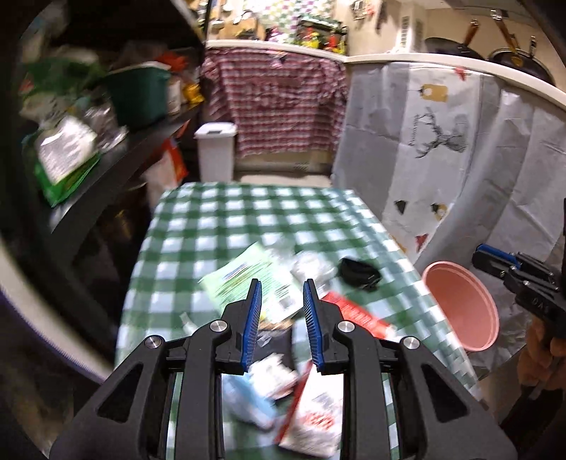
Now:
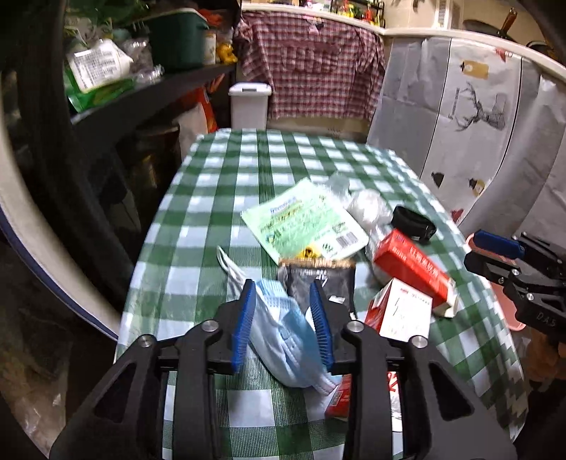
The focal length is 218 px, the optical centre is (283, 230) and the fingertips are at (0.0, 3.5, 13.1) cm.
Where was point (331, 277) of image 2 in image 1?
[274, 337]
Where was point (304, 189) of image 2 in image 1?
[253, 255]
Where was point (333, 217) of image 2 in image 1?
[276, 281]
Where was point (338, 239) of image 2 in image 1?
[279, 302]
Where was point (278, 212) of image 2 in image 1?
[230, 278]
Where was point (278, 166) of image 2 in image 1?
[235, 226]
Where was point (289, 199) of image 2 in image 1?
[240, 264]
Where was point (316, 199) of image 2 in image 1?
[263, 264]
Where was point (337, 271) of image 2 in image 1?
[279, 331]
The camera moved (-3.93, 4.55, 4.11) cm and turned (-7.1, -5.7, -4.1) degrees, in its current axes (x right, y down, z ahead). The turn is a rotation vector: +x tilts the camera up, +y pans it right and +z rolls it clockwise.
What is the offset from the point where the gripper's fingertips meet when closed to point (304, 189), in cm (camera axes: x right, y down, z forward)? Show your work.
Match in image 1: (253, 255)
Lens distortion: small
With the camera's turn undone = (253, 255) rotated by (7.1, 5.7, 4.1) degrees = (274, 226)
Parallax in y = 226 - 189 = 37 px
Pixels from centre = 226 - 230 = -4 px
Depth = (focal length · move down - pixels from centre · move ahead) / parallax = (218 · 4.55 - (-4) · 4.11) / 37 = (991.9 - (-16.44)) / 37 = 1008.34 / 37 = 27.3 cm
Right of the camera = (x - centre x) · depth / focal length = (304 - 283) · 27.3 / 218 = 2.6 cm
Down from the camera = (y - centre y) · depth / focal length = (189 - 230) · 27.3 / 218 = -5.1 cm
Offset = (right, down, depth) - fingertips = (2.6, -5.1, 27.3) - (0.0, 3.5, 13.1) = (2.6, -8.6, 14.2) cm
Between the fingers? no
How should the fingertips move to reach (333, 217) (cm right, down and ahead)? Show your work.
Match in image 1: (276, 281)
Lens distortion: small
With the camera's turn undone = (276, 281) rotated by (7.1, 5.7, 4.1) degrees = (295, 253)
Parallax in x = 295 - 333 = -38 px
Pixels from centre = 295 - 283 = 12 px
Depth = (focal length · move right - pixels from centre · move ahead) / parallax = (218 · (-3.93) - 12 · 4.11) / (-38) = (-856.74 - 49.32) / (-38) = -906.06 / (-38) = 23.8 cm
Right of the camera = (x - centre x) · depth / focal length = (333 - 283) · 23.8 / 218 = 5.5 cm
Down from the camera = (y - centre y) · depth / focal length = (217 - 230) · 23.8 / 218 = -1.4 cm
Offset = (right, down, depth) - fingertips = (5.5, -1.4, 23.8) - (0.0, 3.5, 13.1) = (5.5, -4.9, 10.7) cm
Between the fingers? no
